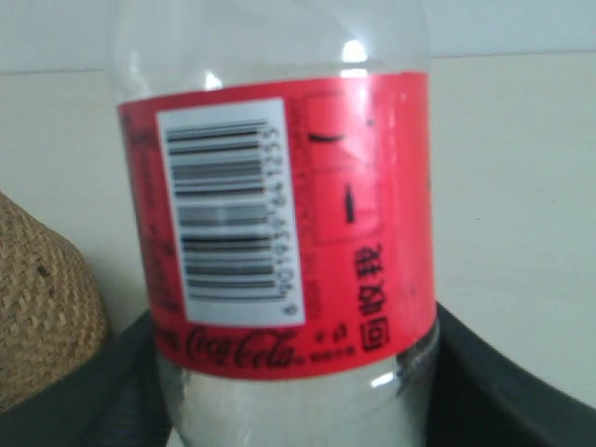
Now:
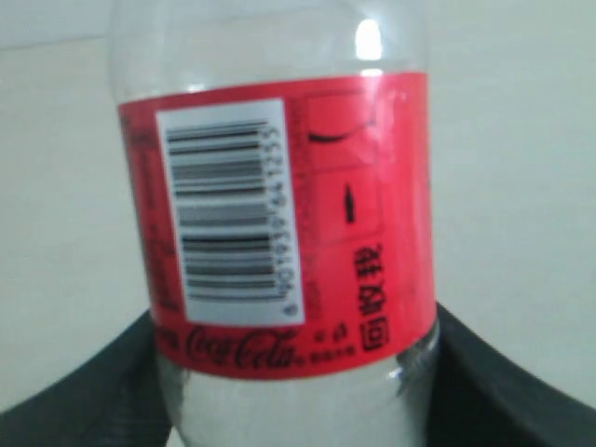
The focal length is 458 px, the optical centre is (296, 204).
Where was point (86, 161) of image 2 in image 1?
hidden
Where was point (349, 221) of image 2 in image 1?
moved
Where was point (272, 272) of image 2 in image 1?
moved
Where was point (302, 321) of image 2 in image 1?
moved
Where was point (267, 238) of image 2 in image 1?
moved
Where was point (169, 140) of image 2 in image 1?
moved
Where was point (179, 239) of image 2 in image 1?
moved
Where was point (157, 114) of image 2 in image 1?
moved
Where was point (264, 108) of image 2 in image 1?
moved
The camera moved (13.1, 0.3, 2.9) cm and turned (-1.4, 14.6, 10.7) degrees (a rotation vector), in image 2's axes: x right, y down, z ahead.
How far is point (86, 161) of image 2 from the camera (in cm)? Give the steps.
Match in image 1: hidden, so can't triangulate
Depth by eye: about 38.6 cm
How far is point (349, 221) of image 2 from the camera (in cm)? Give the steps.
Match in image 1: it moved, so can't triangulate
Depth by eye: about 6.9 cm
